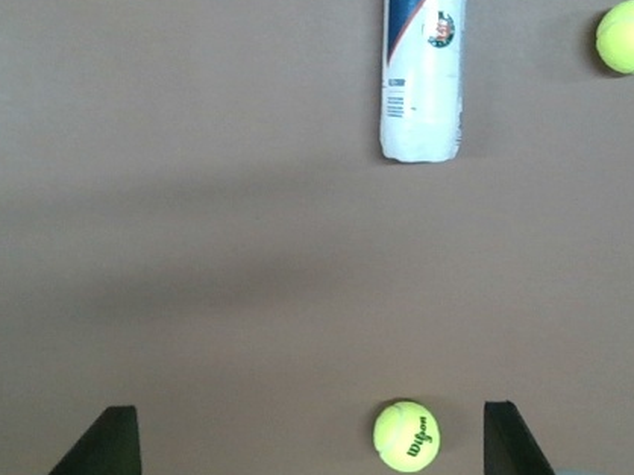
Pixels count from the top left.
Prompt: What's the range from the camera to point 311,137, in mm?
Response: 586 millimetres

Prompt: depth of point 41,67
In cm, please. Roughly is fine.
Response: 58 centimetres

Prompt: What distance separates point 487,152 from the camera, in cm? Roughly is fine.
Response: 58 centimetres

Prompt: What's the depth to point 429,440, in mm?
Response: 607 millimetres

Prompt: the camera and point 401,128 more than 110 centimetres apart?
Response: nope

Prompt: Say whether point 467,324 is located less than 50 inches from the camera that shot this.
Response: yep

